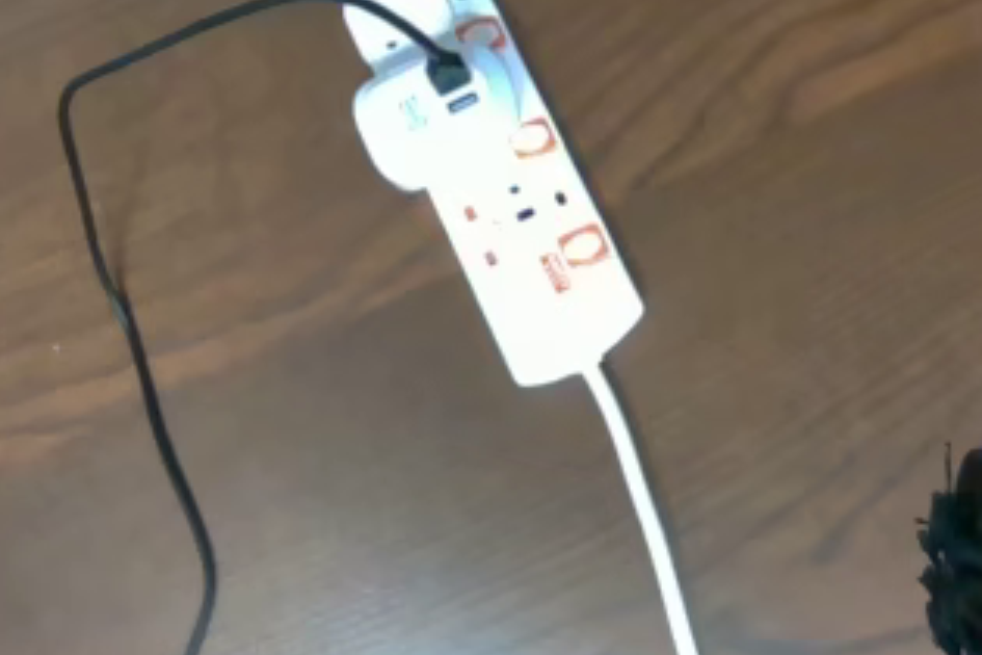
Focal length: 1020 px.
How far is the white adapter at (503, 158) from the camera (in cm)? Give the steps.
Physical size ≈ 6.7 cm
Opposite edges: (432, 194), (561, 130)
Size in the image = √((561 − 432)² + (194 − 130)²) = 144 px
Depth = focal length × physical size / size in the image = 1020 × 6.7 / 144 = 47.5 cm
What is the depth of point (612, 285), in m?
0.455
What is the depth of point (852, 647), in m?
0.431
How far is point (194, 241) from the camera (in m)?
0.501
